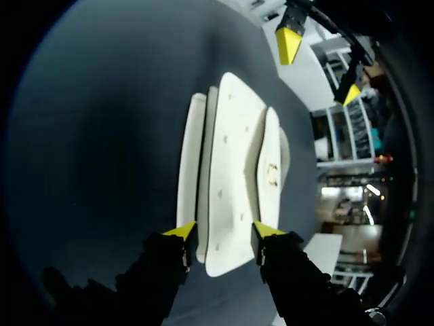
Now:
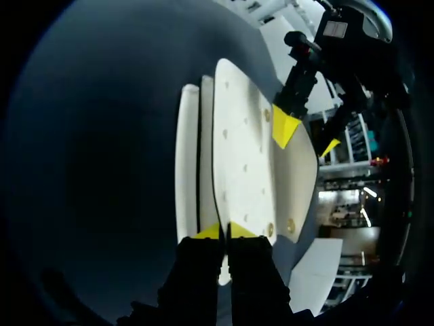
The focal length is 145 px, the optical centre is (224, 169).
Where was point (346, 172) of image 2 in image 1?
[349, 168]
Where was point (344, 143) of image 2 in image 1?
[348, 140]
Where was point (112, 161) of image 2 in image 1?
[128, 162]
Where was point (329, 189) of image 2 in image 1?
[332, 185]
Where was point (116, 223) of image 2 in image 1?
[132, 215]
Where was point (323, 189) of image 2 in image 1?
[326, 185]
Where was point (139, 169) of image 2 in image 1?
[152, 168]
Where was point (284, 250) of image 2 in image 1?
hidden
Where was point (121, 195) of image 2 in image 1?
[137, 191]
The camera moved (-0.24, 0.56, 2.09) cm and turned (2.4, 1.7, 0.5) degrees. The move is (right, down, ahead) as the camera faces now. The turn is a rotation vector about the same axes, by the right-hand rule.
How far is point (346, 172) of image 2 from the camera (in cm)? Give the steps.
In image 1: (349, 168)
Lens distortion: too large to triangulate
Estimated depth ≈ 199.8 cm
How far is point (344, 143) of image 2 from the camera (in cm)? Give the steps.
In image 1: (348, 140)
Lens distortion: too large to triangulate
Estimated depth ≈ 183.0 cm
